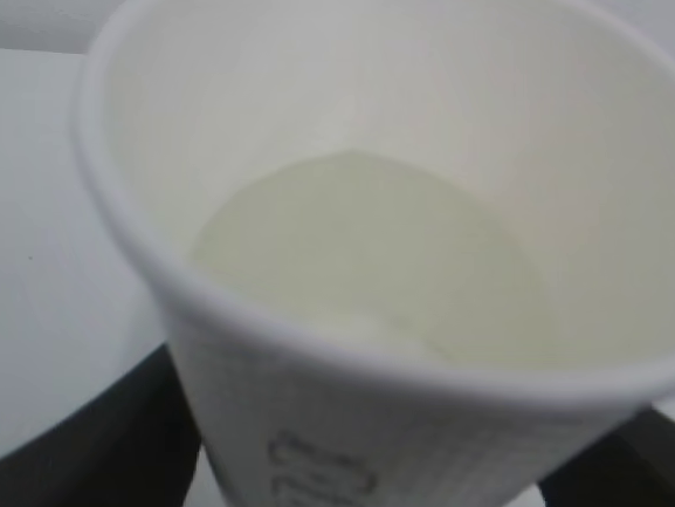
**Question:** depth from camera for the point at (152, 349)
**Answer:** Maybe 176 millimeters.

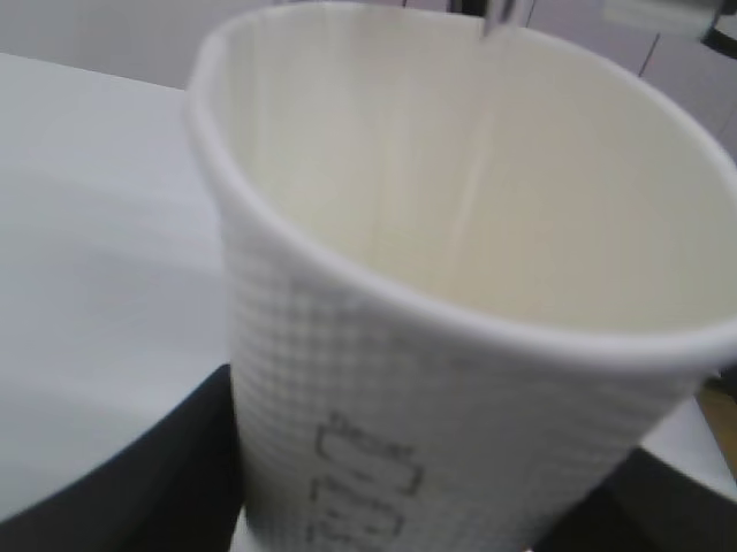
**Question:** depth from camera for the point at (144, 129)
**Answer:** Maybe 440 millimeters.

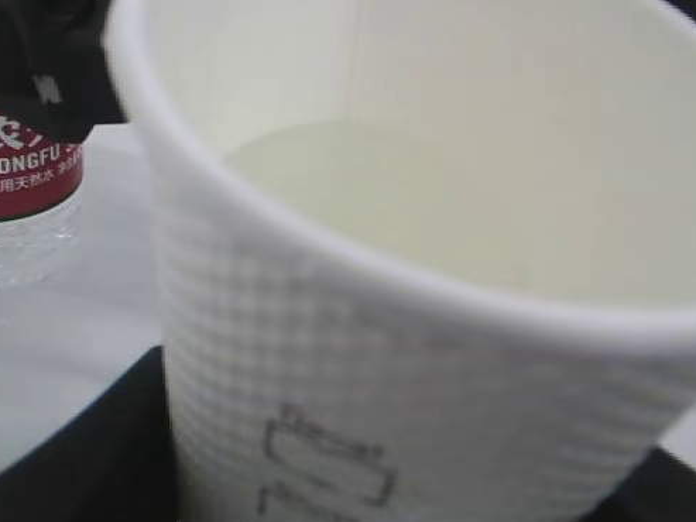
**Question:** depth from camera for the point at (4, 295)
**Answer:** Maybe 264 millimeters.

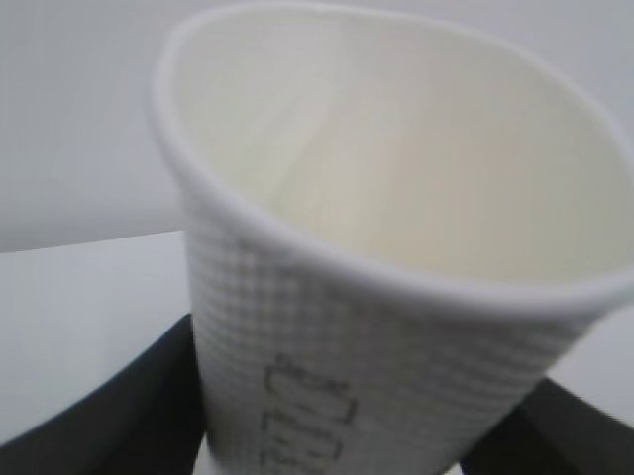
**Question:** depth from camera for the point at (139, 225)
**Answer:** Maybe 294 millimeters.

